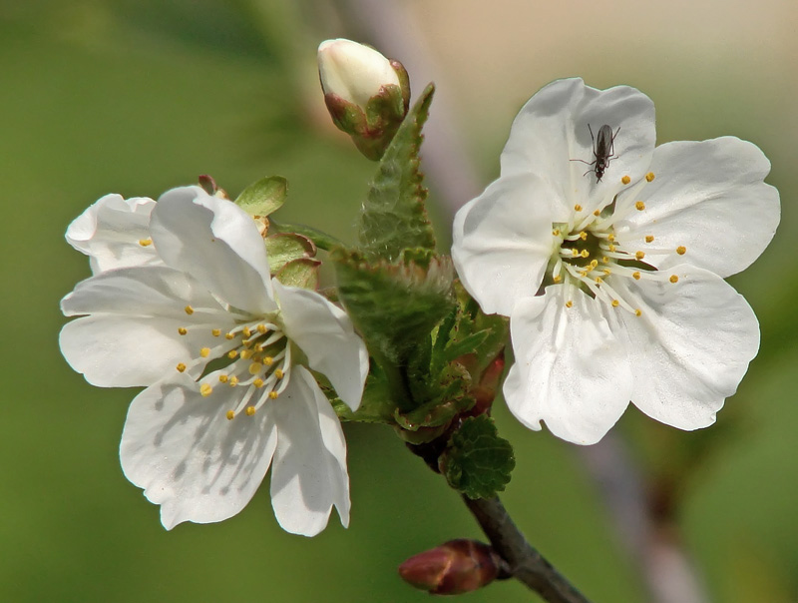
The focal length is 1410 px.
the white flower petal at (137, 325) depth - 117 millimetres
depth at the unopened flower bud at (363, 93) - 119 millimetres
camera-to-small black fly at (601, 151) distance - 119 millimetres
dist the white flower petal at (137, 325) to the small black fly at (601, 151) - 42 millimetres
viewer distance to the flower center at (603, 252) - 125 millimetres
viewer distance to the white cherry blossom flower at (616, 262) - 128 millimetres
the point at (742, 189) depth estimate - 120 millimetres
